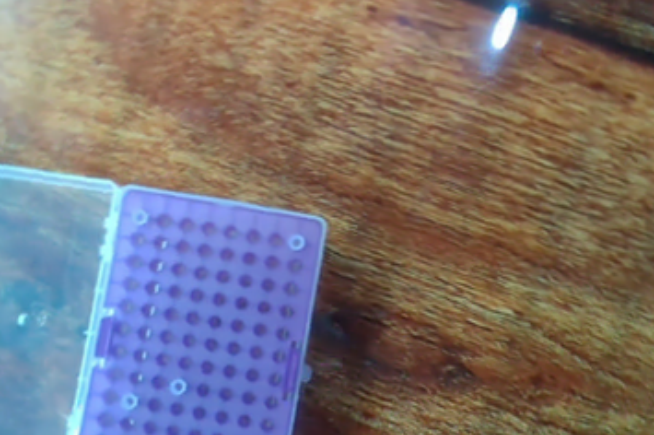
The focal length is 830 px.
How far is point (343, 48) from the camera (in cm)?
37.3
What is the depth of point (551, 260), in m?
0.364
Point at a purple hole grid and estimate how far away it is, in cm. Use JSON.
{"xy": [210, 282], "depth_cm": 32.4}
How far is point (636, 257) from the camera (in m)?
0.363
